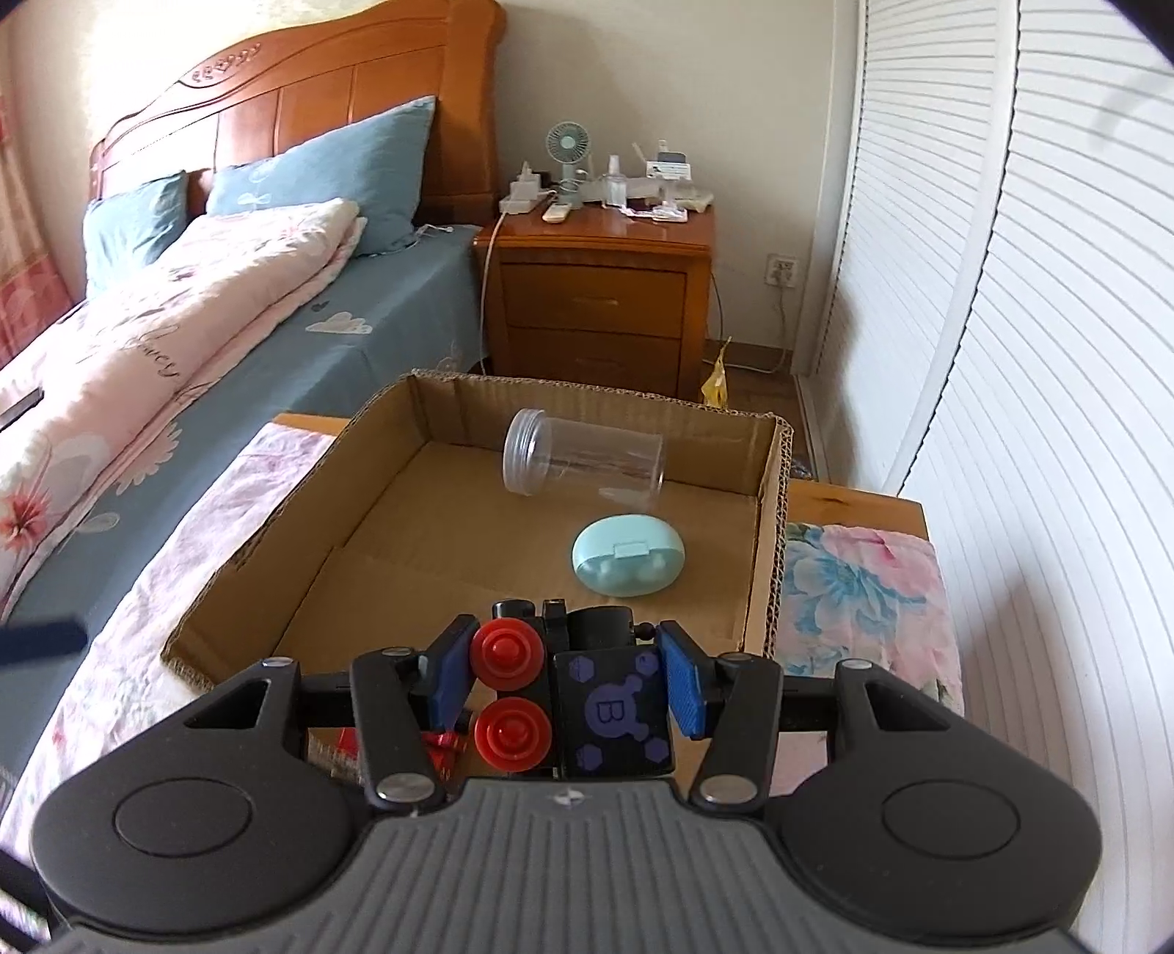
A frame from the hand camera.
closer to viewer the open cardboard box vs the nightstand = The open cardboard box.
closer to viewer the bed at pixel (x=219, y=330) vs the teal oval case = The teal oval case.
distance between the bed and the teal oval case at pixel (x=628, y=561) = 773 mm.
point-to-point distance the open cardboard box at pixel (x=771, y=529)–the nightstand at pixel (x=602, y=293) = 880 mm.
